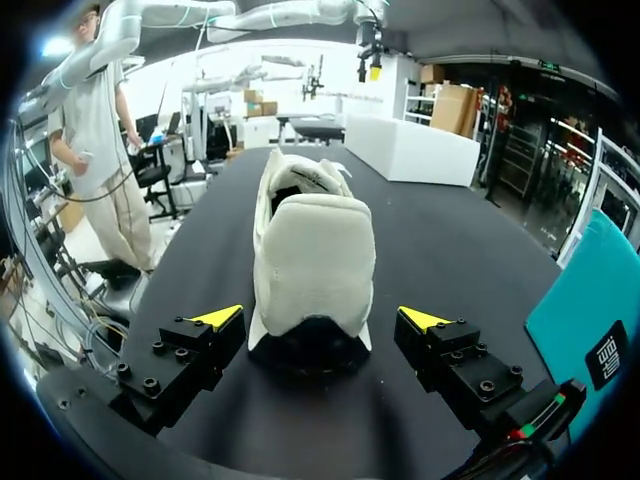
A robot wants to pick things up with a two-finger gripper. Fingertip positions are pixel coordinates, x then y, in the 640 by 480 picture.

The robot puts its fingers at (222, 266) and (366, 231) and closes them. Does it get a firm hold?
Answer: Yes

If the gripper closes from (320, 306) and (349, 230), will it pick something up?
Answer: Yes

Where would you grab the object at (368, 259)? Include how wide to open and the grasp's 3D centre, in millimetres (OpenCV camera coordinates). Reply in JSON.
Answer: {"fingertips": [[250, 252], [385, 263]], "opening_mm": 68, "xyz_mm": [-2, 11, 103]}

